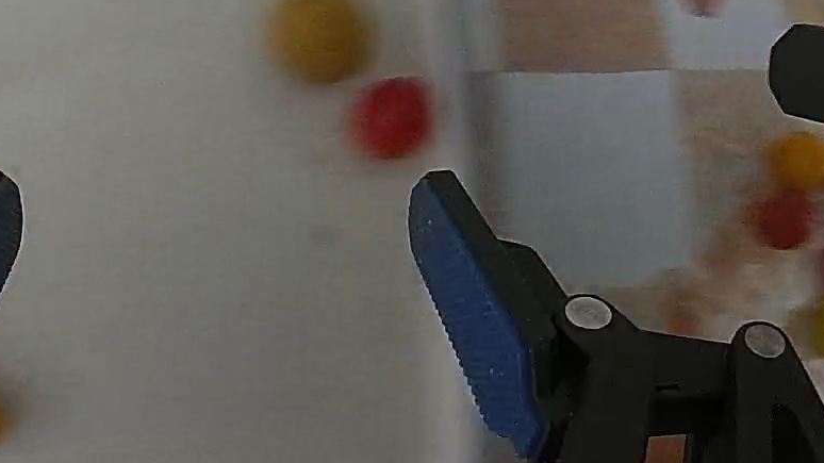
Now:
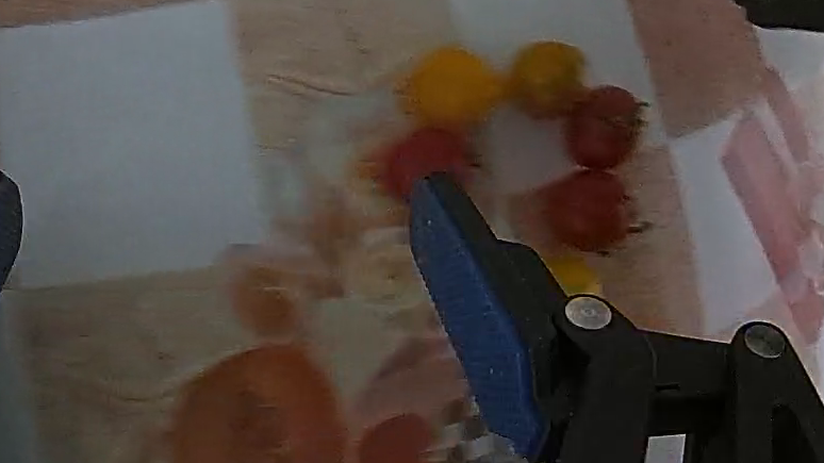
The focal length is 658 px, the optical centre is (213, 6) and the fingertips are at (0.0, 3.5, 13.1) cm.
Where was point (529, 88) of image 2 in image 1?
out of view
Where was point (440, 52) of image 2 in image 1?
[797, 134]
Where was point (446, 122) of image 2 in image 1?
[798, 187]
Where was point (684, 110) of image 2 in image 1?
out of view
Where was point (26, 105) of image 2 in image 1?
[532, 140]
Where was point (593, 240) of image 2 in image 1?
out of view
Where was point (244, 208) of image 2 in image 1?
[677, 239]
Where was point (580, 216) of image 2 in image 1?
out of view
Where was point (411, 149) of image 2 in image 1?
[776, 205]
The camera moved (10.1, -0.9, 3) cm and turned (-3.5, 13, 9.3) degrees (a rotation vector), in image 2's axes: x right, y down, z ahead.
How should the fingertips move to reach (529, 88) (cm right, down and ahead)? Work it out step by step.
In image 1: out of view, so can't triangulate
Depth by eye ≈ 15.4 cm
Right of the camera ≈ 8.1 cm
Down from the camera ≈ 2.1 cm
Offset = (right, down, depth) − fingertips = (8.1, 2.1, 15.4) − (0.0, 3.5, 13.1) = (8.1, -1.4, 2.3) cm
Between the fingers? no
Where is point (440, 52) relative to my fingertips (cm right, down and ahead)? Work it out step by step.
In image 1: (797, 134)
Lens distortion: too large to triangulate
Depth by eye ≈ 15.8 cm
Right of the camera ≈ 5.7 cm
Down from the camera ≈ 1.2 cm
Offset = (right, down, depth) − fingertips = (5.7, 1.2, 15.8) − (0.0, 3.5, 13.1) = (5.7, -2.3, 2.7) cm
Between the fingers? no
